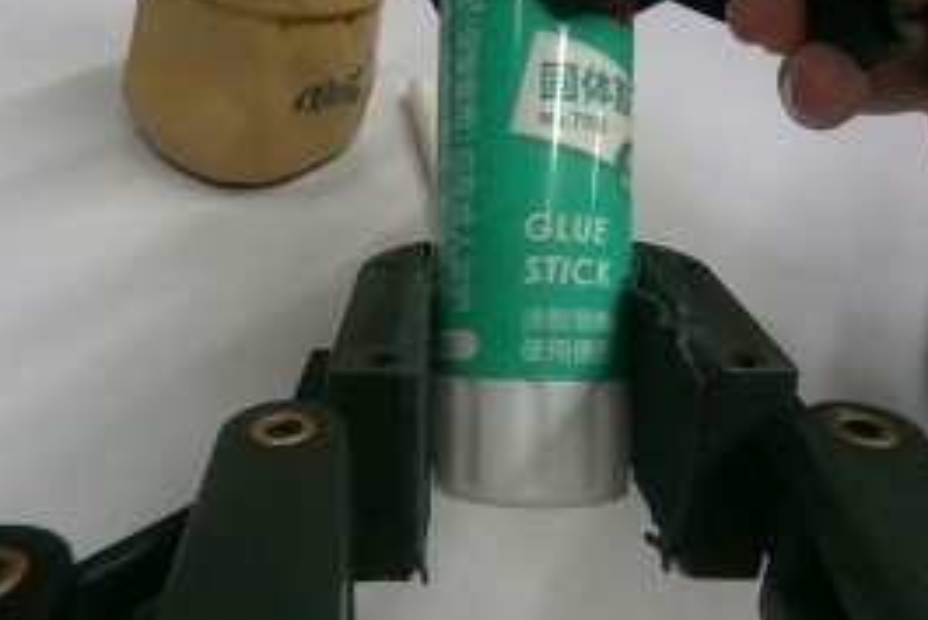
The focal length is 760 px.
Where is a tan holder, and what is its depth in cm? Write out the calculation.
Pixel: (250, 61)
Opposite edges: (139, 16), (371, 51)
Span in pixels = sqrt((371 - 139)**2 + (51 - 16)**2) = 235 px
Real span ~ 7.1 cm
Distance = focal length * real span / span in pixels = 760 * 7.1 / 235 = 23.0 cm
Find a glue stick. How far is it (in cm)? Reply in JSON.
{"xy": [530, 394], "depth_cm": 8.3}
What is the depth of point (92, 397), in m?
0.18
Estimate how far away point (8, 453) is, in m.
0.16
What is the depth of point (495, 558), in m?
0.17
